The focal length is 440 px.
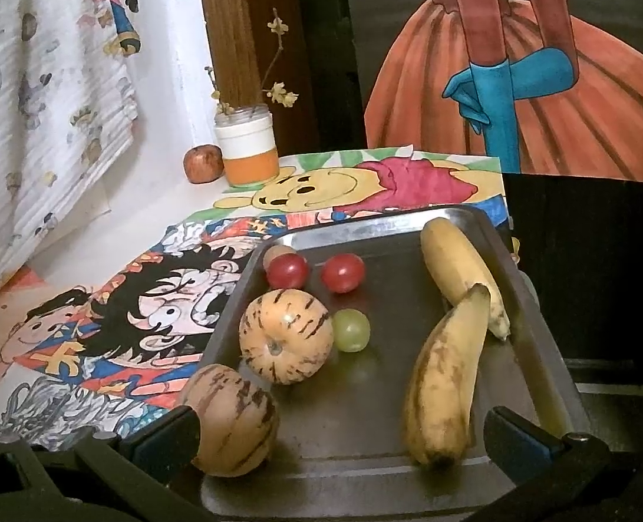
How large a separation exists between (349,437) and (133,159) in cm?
55.7

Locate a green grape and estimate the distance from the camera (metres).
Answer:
[352, 330], 0.257 metres

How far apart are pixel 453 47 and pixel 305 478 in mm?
783

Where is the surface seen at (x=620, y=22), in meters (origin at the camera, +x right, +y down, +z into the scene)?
(0.540, -0.463, 0.586)

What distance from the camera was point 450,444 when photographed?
0.162 meters

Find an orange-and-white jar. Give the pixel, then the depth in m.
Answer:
(247, 148), 0.599 m

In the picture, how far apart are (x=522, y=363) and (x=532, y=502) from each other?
7.00 inches

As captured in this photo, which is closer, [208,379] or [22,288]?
[208,379]

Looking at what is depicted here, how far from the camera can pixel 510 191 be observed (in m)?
0.828

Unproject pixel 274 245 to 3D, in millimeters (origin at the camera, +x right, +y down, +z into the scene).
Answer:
(-43, -14, 402)

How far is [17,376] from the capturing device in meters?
0.283

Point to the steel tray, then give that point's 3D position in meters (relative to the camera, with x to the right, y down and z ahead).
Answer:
[365, 463], at (0.020, 0.095, 0.191)

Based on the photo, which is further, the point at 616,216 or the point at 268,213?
the point at 616,216

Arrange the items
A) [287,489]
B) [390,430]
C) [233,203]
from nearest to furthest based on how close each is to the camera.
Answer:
[287,489] < [390,430] < [233,203]

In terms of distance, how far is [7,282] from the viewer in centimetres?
40.6

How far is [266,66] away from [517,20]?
46.1 centimetres

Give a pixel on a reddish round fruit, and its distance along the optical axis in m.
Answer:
(203, 163), 0.667 m

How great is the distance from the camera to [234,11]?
61.1cm

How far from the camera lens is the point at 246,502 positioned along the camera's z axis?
17.8 centimetres

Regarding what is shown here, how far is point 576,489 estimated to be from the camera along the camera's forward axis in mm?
59

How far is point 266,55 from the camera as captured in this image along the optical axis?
2.210 feet
